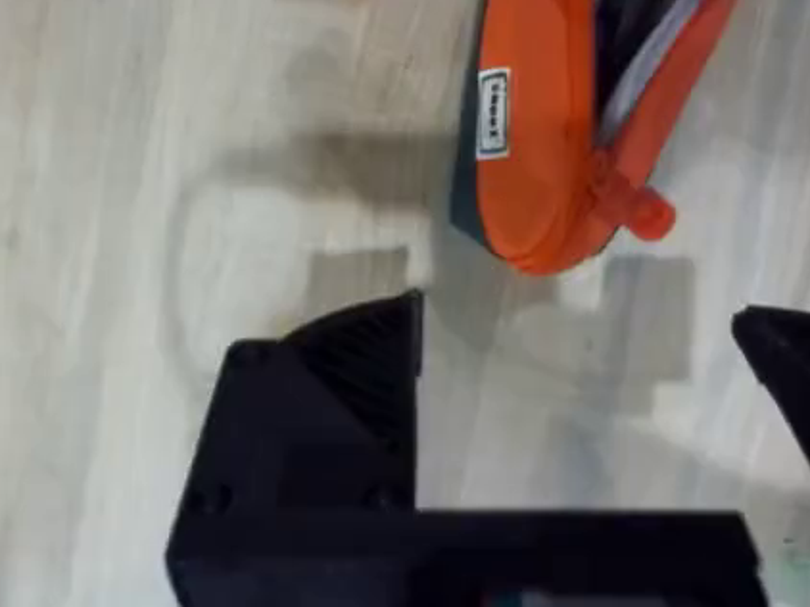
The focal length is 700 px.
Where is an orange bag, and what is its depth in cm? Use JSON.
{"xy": [559, 152], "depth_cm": 25.4}
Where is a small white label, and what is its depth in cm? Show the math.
Pixel: (496, 77)
Edge pixels: (492, 158), (494, 70)
Apparent size = sqrt((494 - 492)**2 + (158 - 70)**2) = 88 px
True size ~ 3.7 cm
Depth = focal length * true size / apparent size = 700 * 3.7 / 88 = 29.4 cm
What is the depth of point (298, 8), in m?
0.335
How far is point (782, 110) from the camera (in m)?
0.343
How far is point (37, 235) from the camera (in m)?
0.339
